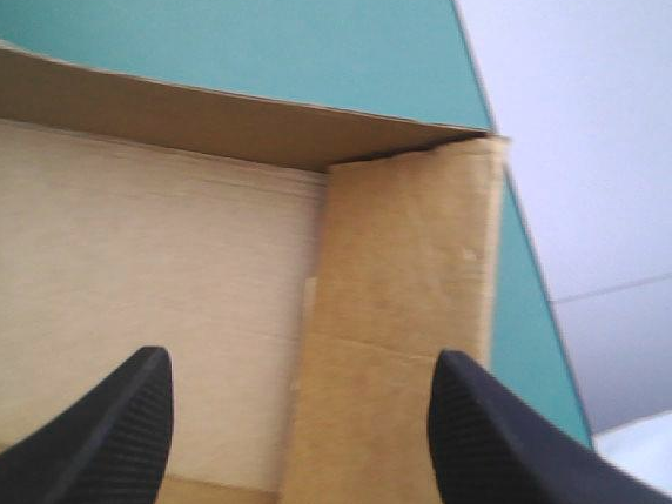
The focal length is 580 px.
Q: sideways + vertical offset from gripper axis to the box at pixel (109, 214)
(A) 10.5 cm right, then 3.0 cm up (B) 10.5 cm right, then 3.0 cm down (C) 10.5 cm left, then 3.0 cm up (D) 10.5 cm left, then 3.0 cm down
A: (D) 10.5 cm left, then 3.0 cm down
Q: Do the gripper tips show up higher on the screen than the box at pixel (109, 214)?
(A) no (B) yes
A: (A) no
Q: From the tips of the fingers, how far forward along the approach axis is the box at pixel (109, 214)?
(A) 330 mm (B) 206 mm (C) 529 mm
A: (B) 206 mm
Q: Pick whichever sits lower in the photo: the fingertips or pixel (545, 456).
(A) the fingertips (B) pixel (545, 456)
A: (B) pixel (545, 456)
